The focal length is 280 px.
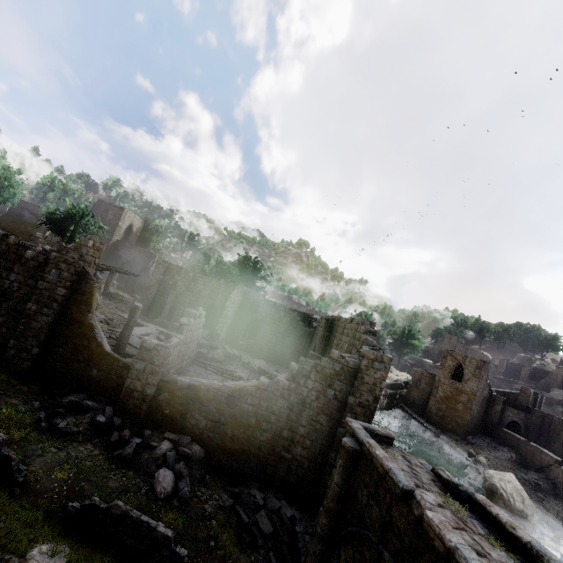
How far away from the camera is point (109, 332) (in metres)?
18.8

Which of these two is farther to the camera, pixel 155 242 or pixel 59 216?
pixel 155 242

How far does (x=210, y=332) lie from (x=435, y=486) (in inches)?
1106

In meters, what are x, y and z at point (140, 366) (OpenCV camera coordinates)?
(-6.32, 3.80, 12.61)

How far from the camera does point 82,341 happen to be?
13070 millimetres

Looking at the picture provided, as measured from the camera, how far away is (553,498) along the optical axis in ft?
94.5

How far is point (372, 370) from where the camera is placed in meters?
12.8

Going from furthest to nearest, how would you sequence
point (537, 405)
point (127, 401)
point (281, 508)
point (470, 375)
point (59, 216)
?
point (537, 405), point (470, 375), point (59, 216), point (127, 401), point (281, 508)

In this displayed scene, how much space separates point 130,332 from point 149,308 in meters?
18.0

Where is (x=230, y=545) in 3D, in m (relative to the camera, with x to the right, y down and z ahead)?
(-1.66, 8.69, 9.26)

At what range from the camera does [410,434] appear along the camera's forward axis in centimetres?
3925

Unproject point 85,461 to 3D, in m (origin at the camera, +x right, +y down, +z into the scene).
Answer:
(-6.81, 6.26, 9.79)

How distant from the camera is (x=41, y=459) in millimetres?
9078

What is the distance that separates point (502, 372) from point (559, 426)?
3613cm

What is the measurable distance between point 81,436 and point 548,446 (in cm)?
5684

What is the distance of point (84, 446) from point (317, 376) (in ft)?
31.1

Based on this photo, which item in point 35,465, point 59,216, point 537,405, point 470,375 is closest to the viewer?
point 35,465

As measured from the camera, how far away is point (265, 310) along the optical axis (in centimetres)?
3294

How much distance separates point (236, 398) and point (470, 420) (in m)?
41.9

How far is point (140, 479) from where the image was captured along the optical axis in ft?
33.2

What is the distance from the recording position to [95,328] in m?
13.3

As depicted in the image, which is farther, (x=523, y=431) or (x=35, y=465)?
(x=523, y=431)

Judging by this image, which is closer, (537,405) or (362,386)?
(362,386)
